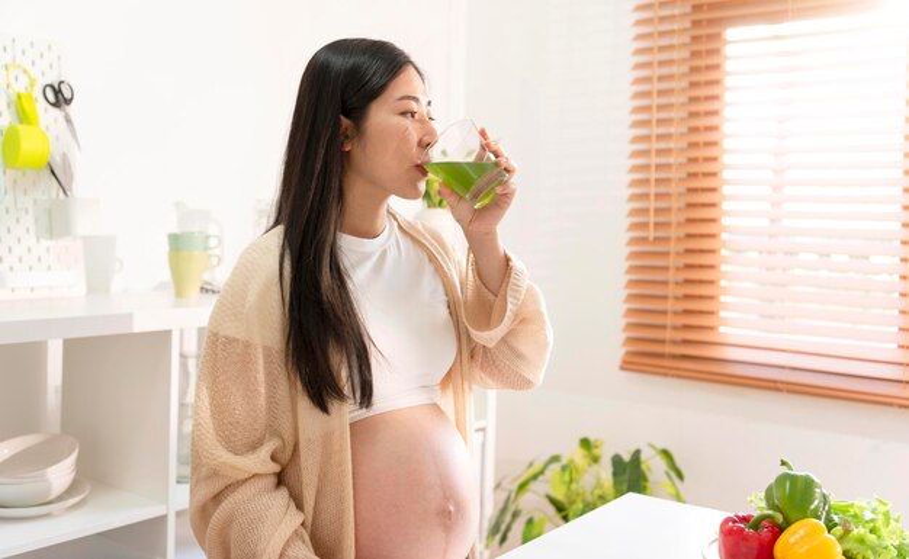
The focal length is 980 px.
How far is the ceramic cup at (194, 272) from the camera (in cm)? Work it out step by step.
Edge pixels: (189, 250), (189, 301)
Physical span ≈ 10.7 cm
Apparent span = 301 - 250 = 51 px
Depth = focal length × physical span / apparent span = 980 × 10.7 / 51 = 205.6 cm
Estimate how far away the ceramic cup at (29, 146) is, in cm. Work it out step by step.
Edge pixels: (1, 146), (50, 146)
Physical span ≈ 9.7 cm
Apparent span = 50 - 1 = 49 px
Depth = focal length × physical span / apparent span = 980 × 9.7 / 49 = 194.0 cm
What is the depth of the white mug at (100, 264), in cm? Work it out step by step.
Edge pixels: (99, 235), (103, 293)
Physical span ≈ 12.8 cm
Apparent span = √((103 - 99)² + (293 - 235)²) = 58 px
Depth = focal length × physical span / apparent span = 980 × 12.8 / 58 = 216.3 cm
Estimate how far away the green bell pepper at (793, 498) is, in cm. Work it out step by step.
Edge pixels: (766, 486), (825, 520)
Physical span ≈ 8.3 cm
Apparent span = √((825 - 766)² + (520 - 486)²) = 68 px
Depth = focal length × physical span / apparent span = 980 × 8.3 / 68 = 119.6 cm
